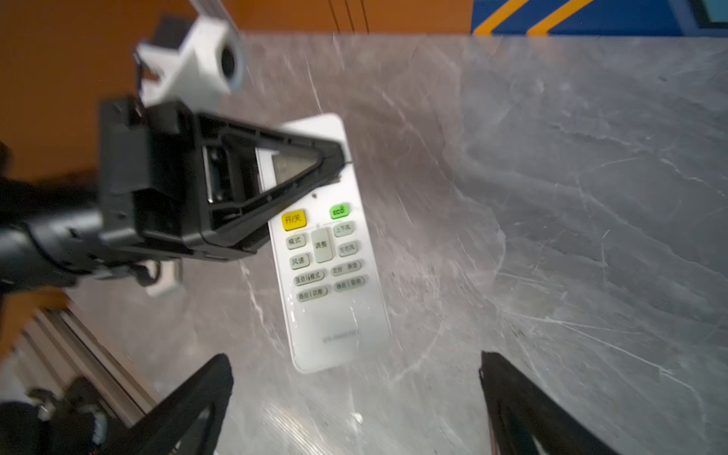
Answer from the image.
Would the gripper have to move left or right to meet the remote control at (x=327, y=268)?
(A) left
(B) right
(A)
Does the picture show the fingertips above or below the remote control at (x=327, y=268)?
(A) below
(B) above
(A)
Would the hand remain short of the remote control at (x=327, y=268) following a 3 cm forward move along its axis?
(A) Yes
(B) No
(A)
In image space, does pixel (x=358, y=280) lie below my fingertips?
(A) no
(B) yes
(A)
